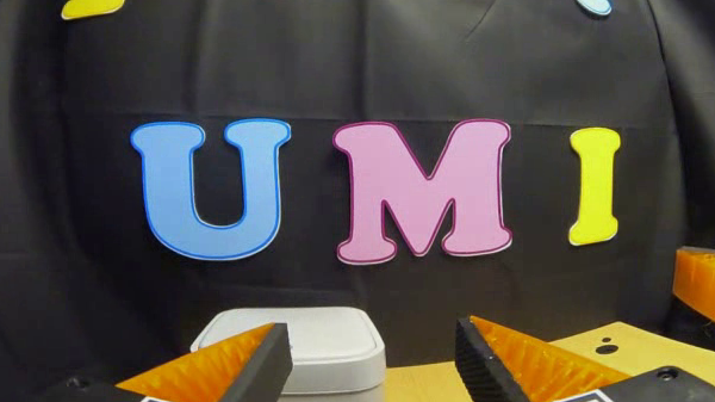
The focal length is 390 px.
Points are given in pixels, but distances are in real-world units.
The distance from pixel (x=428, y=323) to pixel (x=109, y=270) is 72 cm.
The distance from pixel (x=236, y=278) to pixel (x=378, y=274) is 29 cm.
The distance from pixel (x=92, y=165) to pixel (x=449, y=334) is 89 cm.
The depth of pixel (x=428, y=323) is 79 cm.
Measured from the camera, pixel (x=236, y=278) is 75 cm away.
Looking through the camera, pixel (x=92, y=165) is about 69 cm away.
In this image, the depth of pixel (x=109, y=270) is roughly 72 cm.
